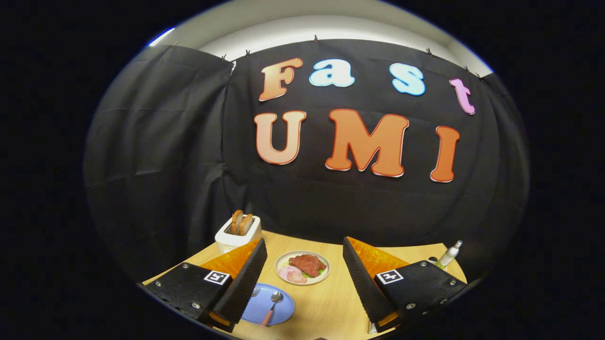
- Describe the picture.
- A fisheye view shows two gripper fingers over a wooden table with plates, food and a white toaster-like box, in front of a dark curtain with large colourful letters on it.
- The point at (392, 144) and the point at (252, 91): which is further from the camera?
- the point at (252, 91)
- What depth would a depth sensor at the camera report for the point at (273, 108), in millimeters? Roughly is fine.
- roughly 732 mm
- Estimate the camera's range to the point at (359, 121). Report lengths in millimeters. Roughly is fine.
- roughly 609 mm
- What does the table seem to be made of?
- The table seems to be made of light-coloured wood.
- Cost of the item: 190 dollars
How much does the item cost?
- The item costs 190 dollars.
